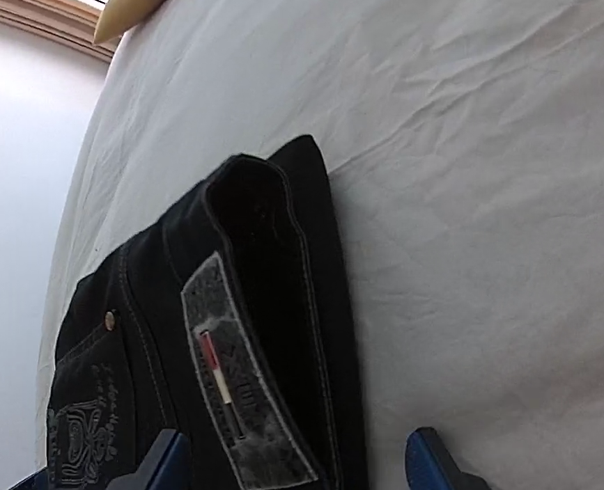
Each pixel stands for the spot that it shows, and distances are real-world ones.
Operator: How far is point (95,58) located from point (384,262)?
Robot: ~239.9 centimetres.
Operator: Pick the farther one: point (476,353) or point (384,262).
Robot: Point (384,262).
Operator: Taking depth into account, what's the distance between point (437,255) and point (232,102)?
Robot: ~22.6 centimetres.
